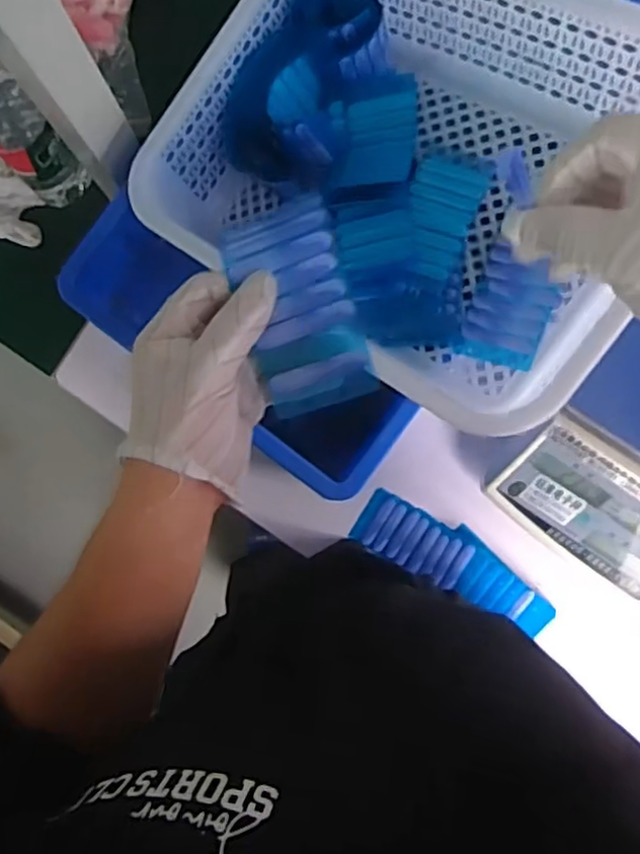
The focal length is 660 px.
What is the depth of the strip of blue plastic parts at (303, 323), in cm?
32.7
